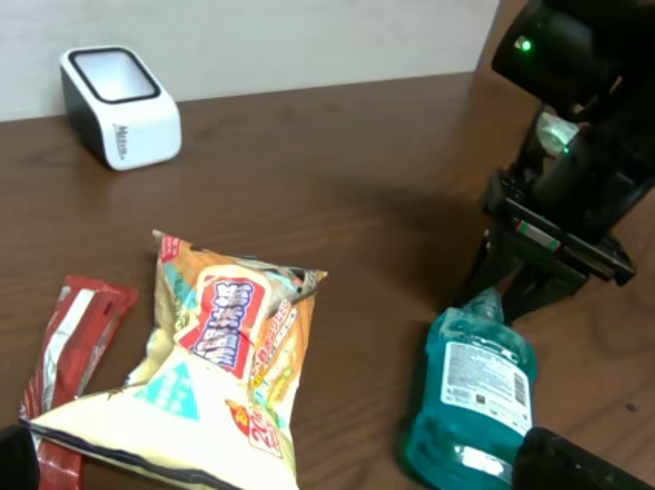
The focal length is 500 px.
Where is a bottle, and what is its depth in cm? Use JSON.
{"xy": [472, 424], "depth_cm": 26.2}
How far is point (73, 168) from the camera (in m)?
0.511
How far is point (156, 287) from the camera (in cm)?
39.0
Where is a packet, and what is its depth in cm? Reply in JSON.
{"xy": [191, 426], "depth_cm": 24.1}
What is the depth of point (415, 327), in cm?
39.8
